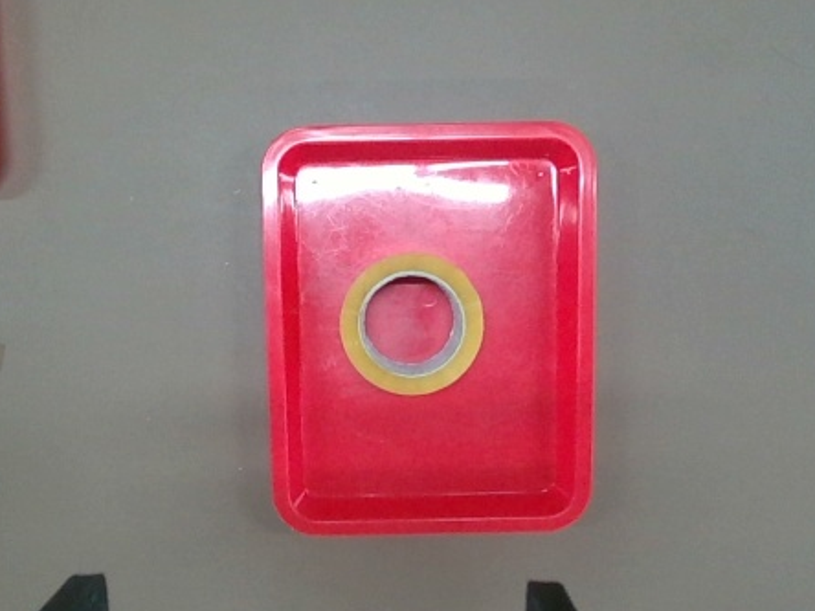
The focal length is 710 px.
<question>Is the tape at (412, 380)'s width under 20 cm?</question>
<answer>Yes.</answer>
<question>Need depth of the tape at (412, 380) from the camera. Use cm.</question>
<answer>Around 58.0 cm.</answer>
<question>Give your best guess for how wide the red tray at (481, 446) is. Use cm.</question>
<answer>Around 26.2 cm.</answer>
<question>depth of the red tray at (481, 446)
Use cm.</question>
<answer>Around 61.1 cm.</answer>
